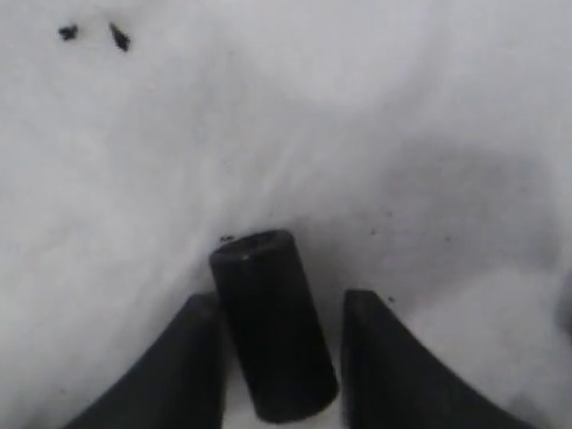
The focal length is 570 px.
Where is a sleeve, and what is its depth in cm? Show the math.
Location: (270, 340)
Edge pixels: (246, 237), (303, 418)
Apparent size = √((303 − 246)² + (418 − 237)²) = 190 px
Real size ≈ 3.7 cm
Depth = focal length × real size ÷ apparent size = 570 × 3.7 ÷ 190 = 11.1 cm
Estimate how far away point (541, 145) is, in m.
0.130
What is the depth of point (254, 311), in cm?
11.1
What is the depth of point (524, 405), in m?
0.136
